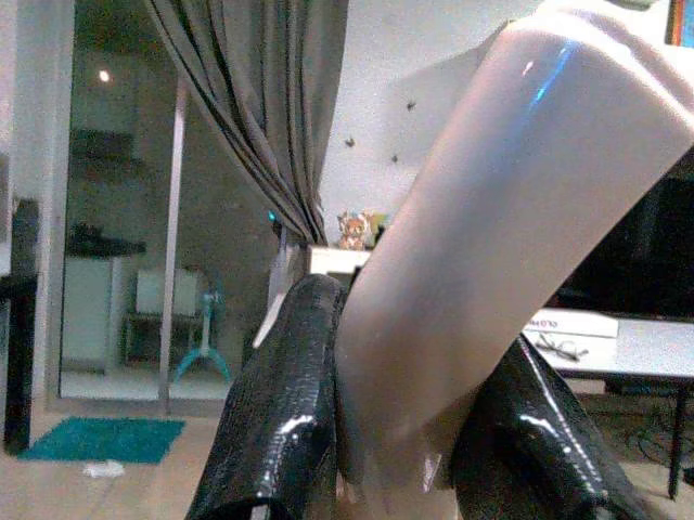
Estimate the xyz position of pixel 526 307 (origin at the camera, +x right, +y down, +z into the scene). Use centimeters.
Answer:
(2.4, 0.7, 6.0)

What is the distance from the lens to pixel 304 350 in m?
0.062

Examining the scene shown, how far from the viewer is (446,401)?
6.3 cm

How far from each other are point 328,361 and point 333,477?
0.049ft

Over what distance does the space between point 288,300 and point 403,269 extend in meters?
0.026

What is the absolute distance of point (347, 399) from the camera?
65 mm

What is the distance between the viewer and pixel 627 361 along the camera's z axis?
978 mm

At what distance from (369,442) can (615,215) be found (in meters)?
0.049

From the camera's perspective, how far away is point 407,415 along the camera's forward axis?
2.52 inches

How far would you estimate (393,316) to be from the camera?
0.061 metres

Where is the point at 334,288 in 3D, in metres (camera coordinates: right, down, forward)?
(-0.002, 0.006, 0.081)

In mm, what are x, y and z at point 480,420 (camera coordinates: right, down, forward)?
(19, 24, 62)

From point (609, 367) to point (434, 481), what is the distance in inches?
41.81

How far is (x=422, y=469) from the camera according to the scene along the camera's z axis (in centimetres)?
6.9

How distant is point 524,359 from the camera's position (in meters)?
0.064

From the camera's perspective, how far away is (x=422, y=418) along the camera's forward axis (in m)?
0.064

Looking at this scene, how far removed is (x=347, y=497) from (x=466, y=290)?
0.041 m
